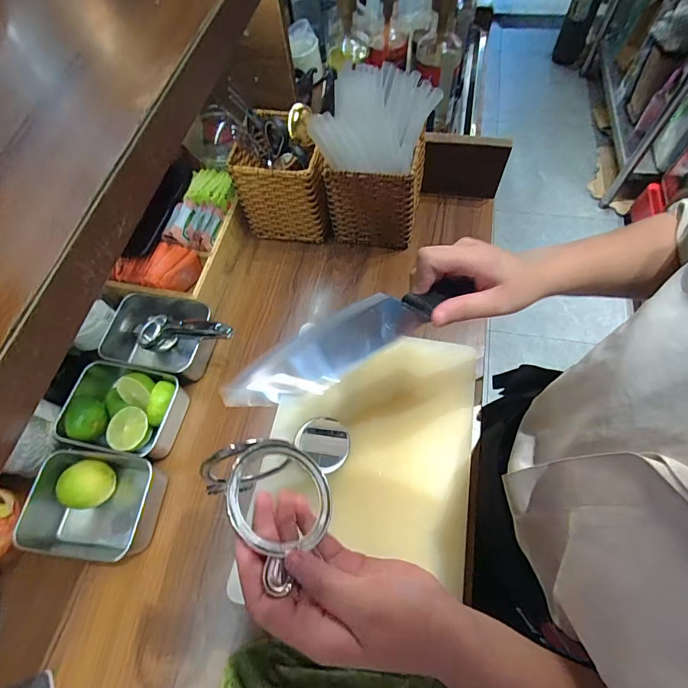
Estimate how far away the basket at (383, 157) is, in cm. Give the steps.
Edge pixels: (385, 63), (385, 249)
True size ≈ 26.7 cm
Size in the image = 249 - 63 = 186 px
Focal length ≈ 390 px
Distance = focal length × true size / size in the image = 390 × 26.7 / 186 = 56.0 cm
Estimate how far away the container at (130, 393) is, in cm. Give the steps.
Edge pixels: (68, 399), (182, 423)
True size ≈ 15.1 cm
Size in the image = √((182 - 68)² + (423 - 399)²) = 116 px
Distance = focal length × true size / size in the image = 390 × 15.1 / 116 = 50.8 cm
